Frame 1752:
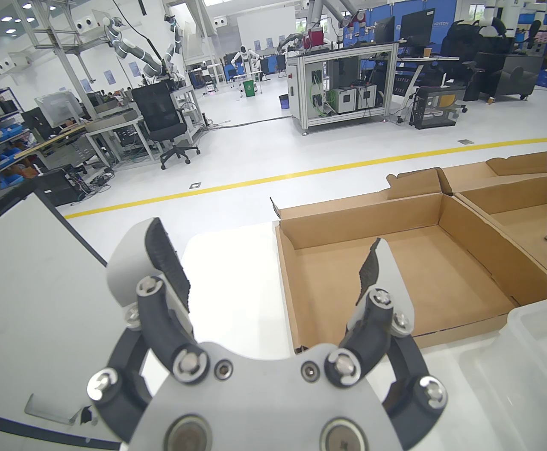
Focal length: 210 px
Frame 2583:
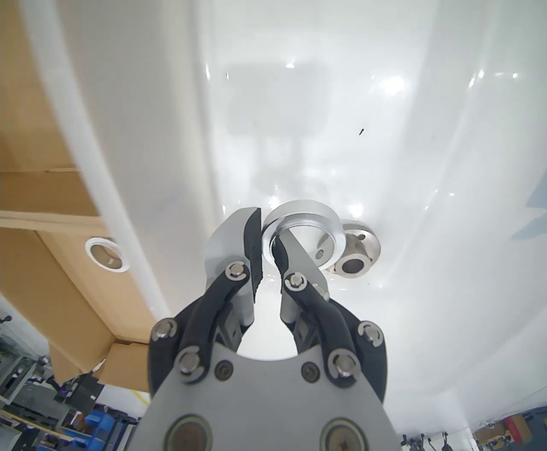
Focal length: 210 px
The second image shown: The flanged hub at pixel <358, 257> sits 0.17 m from the camera.
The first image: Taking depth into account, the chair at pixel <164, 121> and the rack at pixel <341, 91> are 2.41 m apart.
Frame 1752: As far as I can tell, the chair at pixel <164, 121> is 2.75 m from the camera.
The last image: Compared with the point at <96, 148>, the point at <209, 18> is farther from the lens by 0.05 m.
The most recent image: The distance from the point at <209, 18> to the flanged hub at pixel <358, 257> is 0.19 m.
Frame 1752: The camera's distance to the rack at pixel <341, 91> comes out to 2.60 m.
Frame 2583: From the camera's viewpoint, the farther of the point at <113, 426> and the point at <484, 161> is the point at <113, 426>.
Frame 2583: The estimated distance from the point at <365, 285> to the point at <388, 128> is 0.16 m.
